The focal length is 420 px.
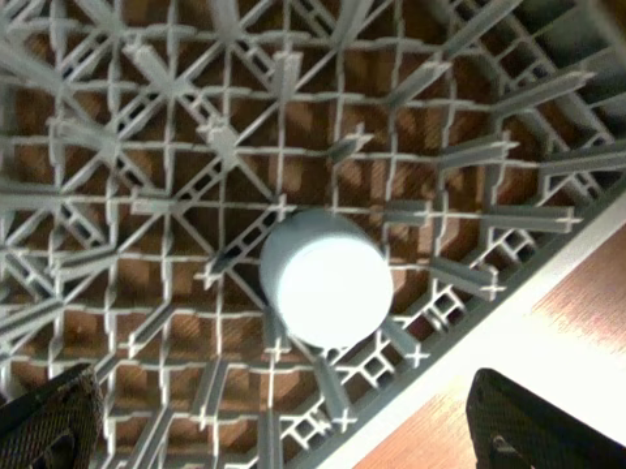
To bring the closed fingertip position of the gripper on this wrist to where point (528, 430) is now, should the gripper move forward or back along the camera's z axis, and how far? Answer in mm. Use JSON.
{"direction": "back", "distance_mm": 19}

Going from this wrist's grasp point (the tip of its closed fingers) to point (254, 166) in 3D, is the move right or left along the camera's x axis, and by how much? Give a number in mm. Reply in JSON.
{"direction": "left", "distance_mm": 32}

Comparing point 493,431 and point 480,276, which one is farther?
point 480,276

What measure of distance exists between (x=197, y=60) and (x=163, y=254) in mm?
136

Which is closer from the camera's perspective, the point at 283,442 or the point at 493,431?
the point at 493,431

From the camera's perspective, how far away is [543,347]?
34.1cm

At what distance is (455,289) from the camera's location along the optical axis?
31.3 cm

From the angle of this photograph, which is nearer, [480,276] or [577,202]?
[480,276]

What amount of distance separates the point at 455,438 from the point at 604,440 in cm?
30.5

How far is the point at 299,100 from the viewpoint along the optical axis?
29.2 centimetres

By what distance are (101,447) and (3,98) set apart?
0.835 ft

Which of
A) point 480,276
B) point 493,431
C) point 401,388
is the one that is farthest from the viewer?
point 401,388

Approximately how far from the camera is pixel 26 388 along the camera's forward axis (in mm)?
288

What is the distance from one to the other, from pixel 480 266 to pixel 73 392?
0.937 ft

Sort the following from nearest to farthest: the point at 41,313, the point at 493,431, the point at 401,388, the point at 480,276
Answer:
the point at 493,431 < the point at 480,276 < the point at 41,313 < the point at 401,388

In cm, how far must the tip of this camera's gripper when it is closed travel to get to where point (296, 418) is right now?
23.1

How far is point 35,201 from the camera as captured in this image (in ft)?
0.78

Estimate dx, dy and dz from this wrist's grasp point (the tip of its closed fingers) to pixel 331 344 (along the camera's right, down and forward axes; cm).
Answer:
(1.7, 1.9, 11.1)

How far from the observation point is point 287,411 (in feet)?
1.02

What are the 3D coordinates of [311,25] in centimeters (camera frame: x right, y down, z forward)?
(-0.2, -14.1, 28.4)

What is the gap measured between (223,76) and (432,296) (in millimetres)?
209

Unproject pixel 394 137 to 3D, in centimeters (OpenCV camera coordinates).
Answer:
(5.5, -6.6, 29.5)

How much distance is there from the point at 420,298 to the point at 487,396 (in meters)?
0.23

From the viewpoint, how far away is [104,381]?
28.9 cm

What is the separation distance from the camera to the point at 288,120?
292mm

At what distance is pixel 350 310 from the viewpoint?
0.670 feet

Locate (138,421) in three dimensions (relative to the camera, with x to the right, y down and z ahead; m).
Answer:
(-0.128, 0.137, 0.300)
